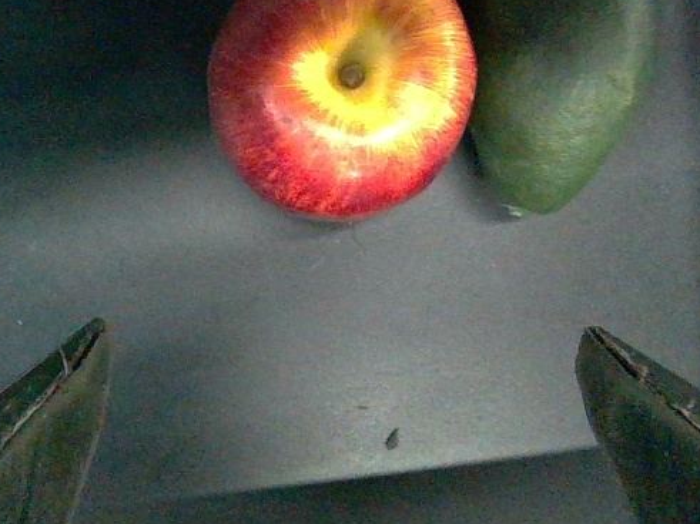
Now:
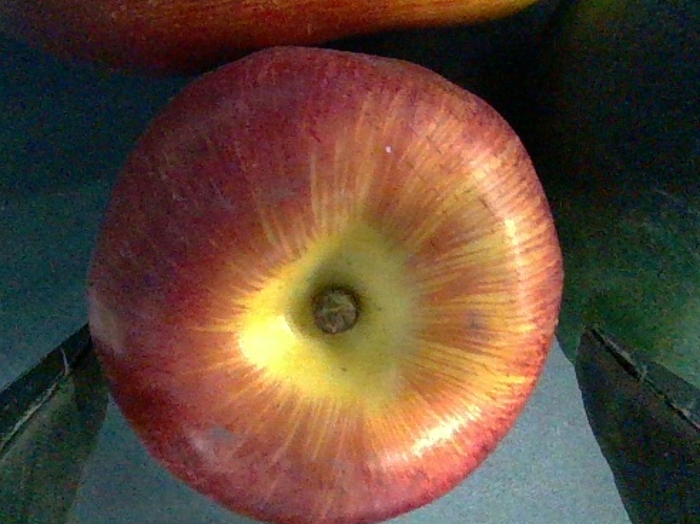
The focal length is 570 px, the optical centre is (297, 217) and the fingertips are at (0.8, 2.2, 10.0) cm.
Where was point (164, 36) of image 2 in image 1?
out of view
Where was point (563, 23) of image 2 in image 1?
out of view
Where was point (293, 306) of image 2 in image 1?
[329, 70]
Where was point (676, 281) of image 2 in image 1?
[541, 93]
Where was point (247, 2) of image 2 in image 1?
out of view
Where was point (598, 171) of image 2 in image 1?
[505, 39]
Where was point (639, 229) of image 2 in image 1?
[523, 65]
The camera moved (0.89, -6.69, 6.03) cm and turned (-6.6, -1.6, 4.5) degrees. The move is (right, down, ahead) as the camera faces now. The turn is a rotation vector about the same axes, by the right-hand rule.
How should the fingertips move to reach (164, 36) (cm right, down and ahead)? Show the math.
In image 1: out of view, so can't triangulate
Depth: about 8.8 cm
Right of the camera = (x - centre x) * depth / focal length = (164 - 297) * 8.8 / 570 = -2.1 cm
Down from the camera = (y - centre y) * depth / focal length = (36 - 217) * 8.8 / 570 = -2.8 cm
From the fingertips = (right, down, depth) - fingertips = (-2.1, -2.8, 8.8) - (0.8, 2.2, 10.0) = (-2.9, -5.0, -1.2) cm
Between the fingers? no
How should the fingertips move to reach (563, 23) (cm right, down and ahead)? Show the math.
In image 1: out of view, so can't triangulate
Depth: about 9.9 cm
Right of the camera = (x - centre x) * depth / focal length = (563 - 297) * 9.9 / 570 = 4.6 cm
Down from the camera = (y - centre y) * depth / focal length = (23 - 217) * 9.9 / 570 = -3.4 cm
From the fingertips = (right, down, depth) - fingertips = (4.6, -3.4, 9.9) - (0.8, 2.2, 10.0) = (3.8, -5.6, -0.1) cm
Between the fingers? no
